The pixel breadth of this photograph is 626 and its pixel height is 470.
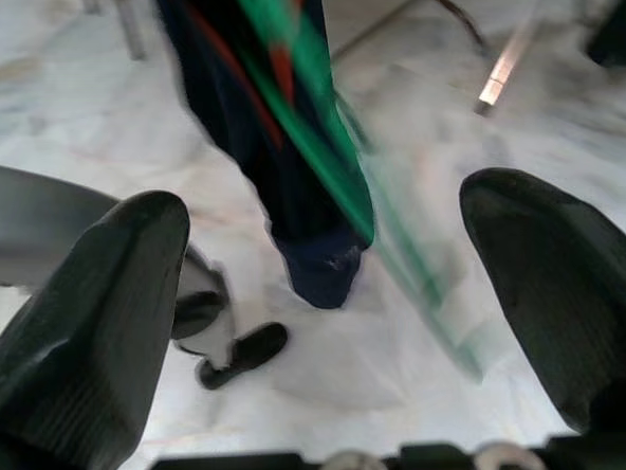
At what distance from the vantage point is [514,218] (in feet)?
0.268

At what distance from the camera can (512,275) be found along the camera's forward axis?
0.083 metres

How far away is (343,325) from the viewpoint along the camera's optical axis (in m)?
0.785

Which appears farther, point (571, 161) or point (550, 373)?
point (571, 161)

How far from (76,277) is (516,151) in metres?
1.048

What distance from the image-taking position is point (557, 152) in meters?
0.936

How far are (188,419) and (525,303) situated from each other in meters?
0.751

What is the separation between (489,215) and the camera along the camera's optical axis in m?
0.091

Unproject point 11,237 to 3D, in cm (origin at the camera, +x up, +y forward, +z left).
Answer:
(-0.2, 27.6, 19.5)

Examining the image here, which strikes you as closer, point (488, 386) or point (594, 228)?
point (594, 228)

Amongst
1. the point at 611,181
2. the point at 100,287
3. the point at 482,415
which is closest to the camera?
the point at 100,287

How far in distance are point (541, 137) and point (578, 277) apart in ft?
3.464

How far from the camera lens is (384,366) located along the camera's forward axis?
733 millimetres

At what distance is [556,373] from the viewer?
73 mm

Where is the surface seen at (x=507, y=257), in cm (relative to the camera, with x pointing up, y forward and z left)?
(-0.5, 8.5, -3.9)

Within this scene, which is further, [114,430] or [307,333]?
[307,333]

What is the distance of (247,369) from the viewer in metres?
0.721

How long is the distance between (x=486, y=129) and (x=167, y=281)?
107.2 cm

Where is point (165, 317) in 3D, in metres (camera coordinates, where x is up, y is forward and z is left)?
(-0.017, 0.088, 0.030)

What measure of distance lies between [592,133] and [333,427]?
832mm

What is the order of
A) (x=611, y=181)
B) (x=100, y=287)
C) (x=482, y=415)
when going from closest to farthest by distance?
(x=100, y=287)
(x=482, y=415)
(x=611, y=181)

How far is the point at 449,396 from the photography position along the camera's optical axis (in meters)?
0.689
